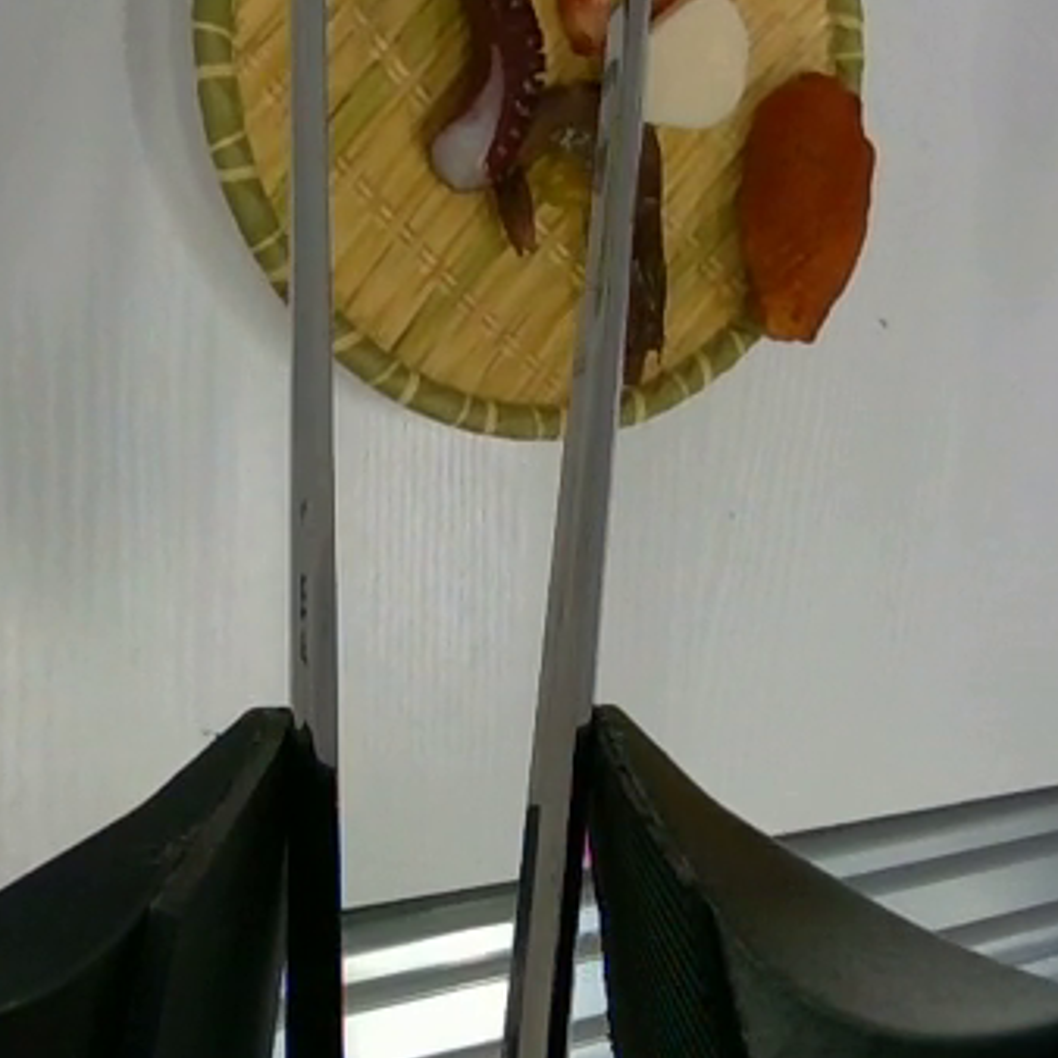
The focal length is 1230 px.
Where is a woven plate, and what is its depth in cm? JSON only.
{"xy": [455, 323], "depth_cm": 29.8}
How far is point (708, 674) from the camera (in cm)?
37.3
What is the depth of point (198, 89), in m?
0.274
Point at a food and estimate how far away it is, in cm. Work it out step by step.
Position in the image: (809, 158)
Edges: (786, 340), (819, 73)
Apparent size = √((819 - 786)² + (340 - 73)²) = 269 px
True size ≈ 7.0 cm
Distance = focal length × true size / apparent size = 1230 × 7.0 / 269 = 32.0 cm
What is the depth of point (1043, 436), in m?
0.407
